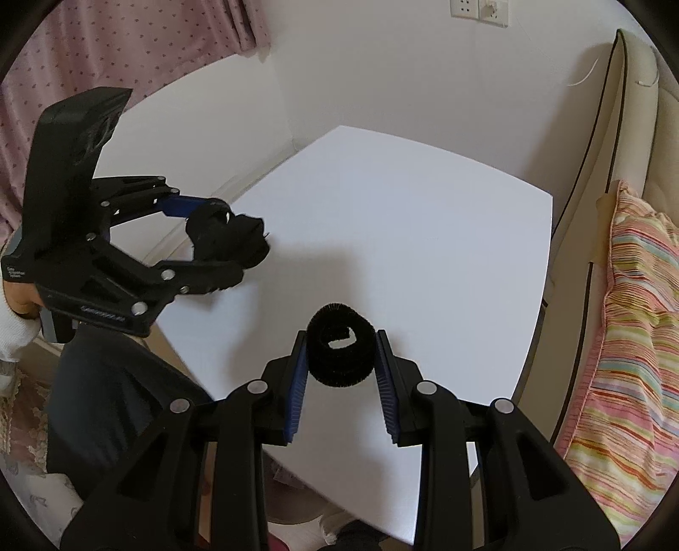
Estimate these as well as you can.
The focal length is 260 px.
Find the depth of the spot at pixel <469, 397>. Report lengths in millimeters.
Roughly 149 mm from the viewpoint.

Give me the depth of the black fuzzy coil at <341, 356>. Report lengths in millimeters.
I'd estimate 111 mm.

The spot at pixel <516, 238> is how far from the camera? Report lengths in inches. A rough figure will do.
9 in.

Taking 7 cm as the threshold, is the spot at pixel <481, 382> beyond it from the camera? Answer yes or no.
yes

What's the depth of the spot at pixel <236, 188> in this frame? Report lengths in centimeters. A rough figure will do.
Approximately 114 cm.

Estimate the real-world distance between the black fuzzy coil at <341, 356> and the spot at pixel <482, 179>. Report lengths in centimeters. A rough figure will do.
About 28 cm apart.

